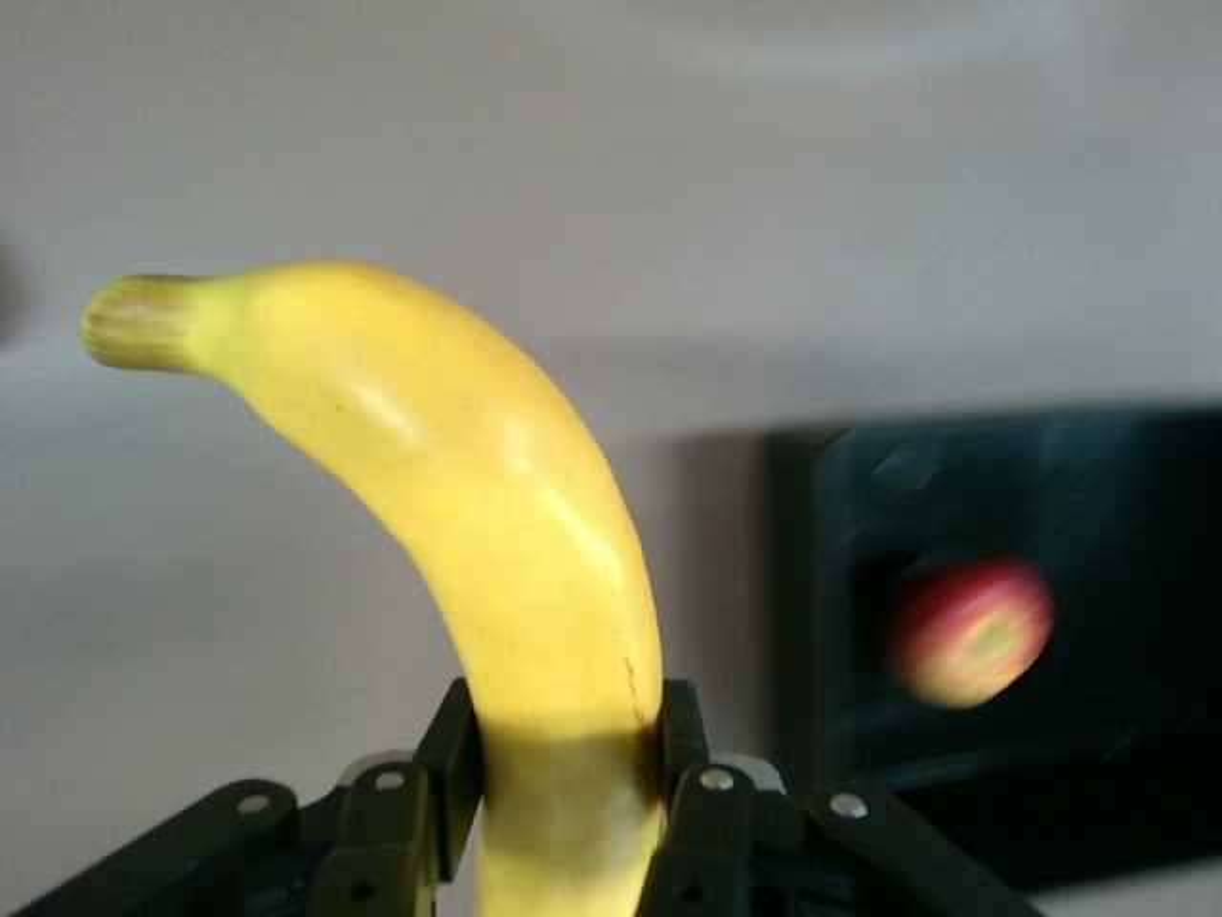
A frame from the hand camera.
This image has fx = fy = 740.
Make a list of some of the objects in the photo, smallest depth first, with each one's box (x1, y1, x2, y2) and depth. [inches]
red apple: [884, 558, 1054, 709], 14.6 in
black plastic bin: [768, 409, 1222, 890], 17.8 in

